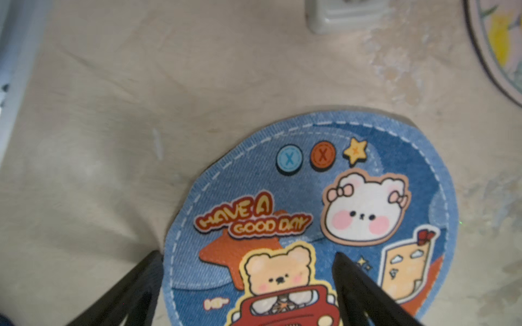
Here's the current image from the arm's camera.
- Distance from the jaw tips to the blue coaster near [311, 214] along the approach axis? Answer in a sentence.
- Looking down the gripper's axis, the fingertips are behind the blue coaster near [311, 214] by 0.3 inches.
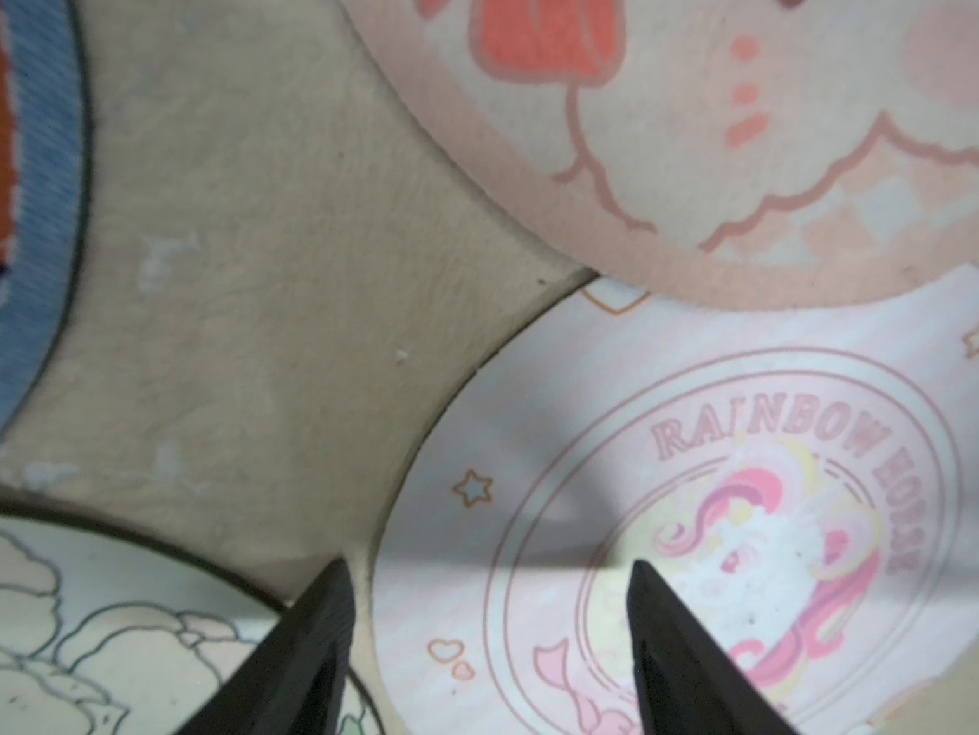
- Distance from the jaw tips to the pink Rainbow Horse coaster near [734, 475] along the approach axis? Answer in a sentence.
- Looking down the gripper's axis, the fingertips are behind the pink Rainbow Horse coaster near [734, 475] by 0.5 inches.
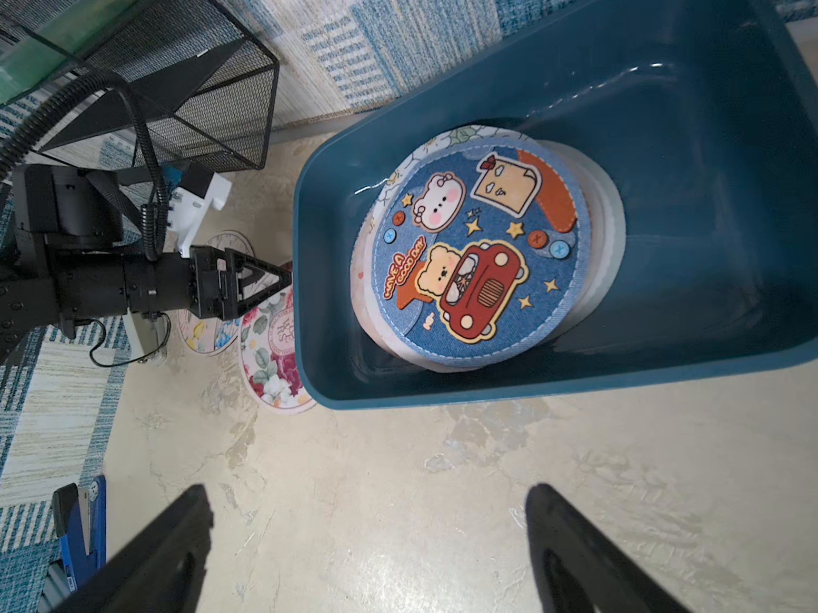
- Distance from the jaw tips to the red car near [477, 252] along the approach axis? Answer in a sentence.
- Looking down the gripper's axis, the fingertips are behind the red car near [477, 252] by 8.6 inches.
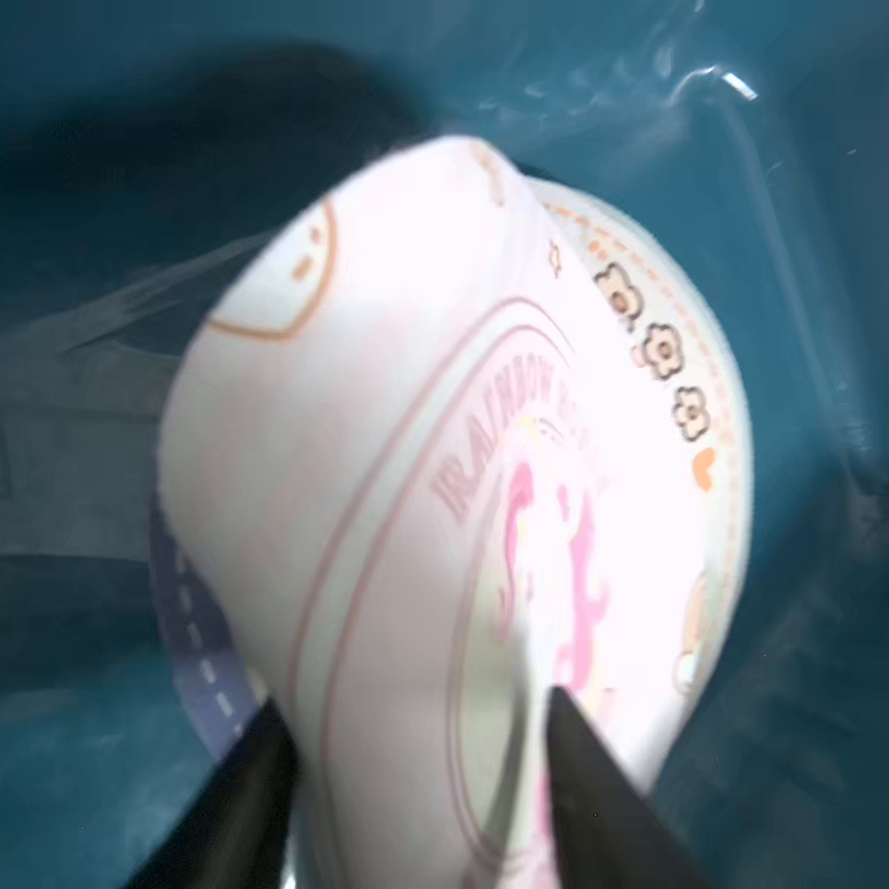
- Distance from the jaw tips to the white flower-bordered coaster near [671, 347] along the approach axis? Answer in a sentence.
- Looking down the gripper's axis, the fingertips are behind the white flower-bordered coaster near [671, 347] by 3.7 inches.
